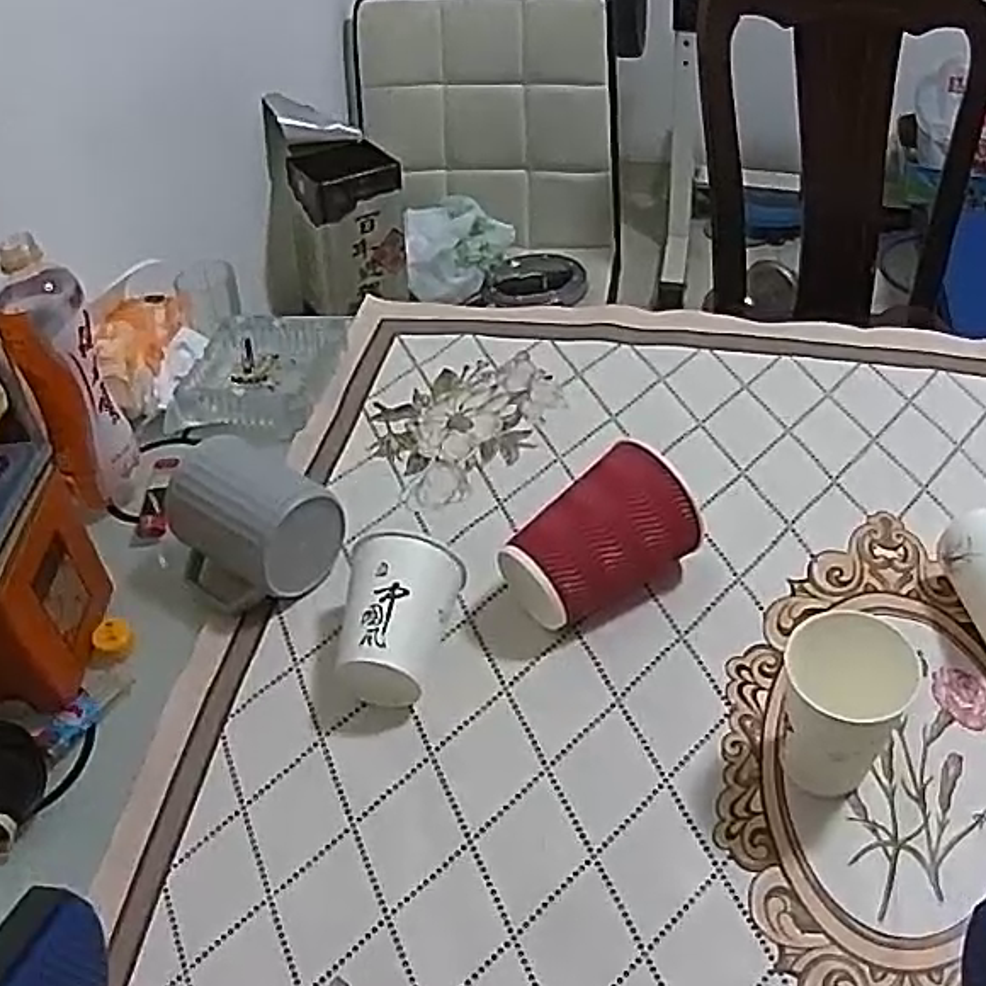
Query: For a robot that picked up the white paper cup @ (855, 674), which way would it carry it to reach the red ribbed cup @ (619, 529), left or right in the frame?
A. left B. right
Result: A.
Query: Does the red ribbed cup @ (619, 529) have a width smaller than 7 inches?
A. Yes B. No
Result: A.
